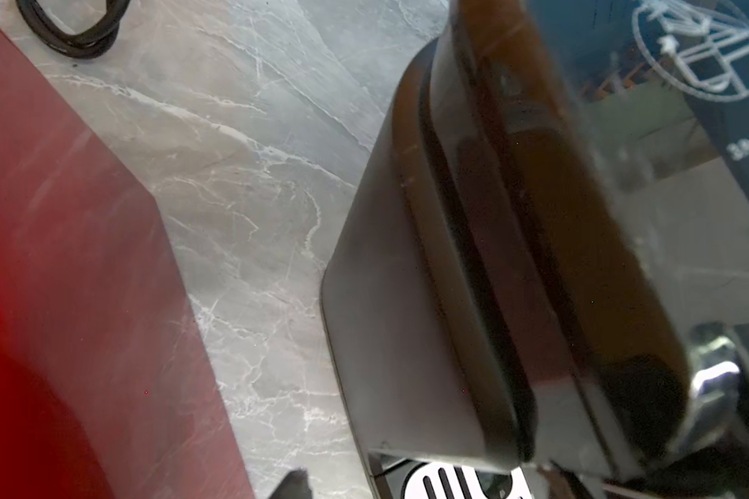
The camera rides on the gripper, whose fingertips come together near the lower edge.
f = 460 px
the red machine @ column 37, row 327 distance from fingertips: 10.3 cm
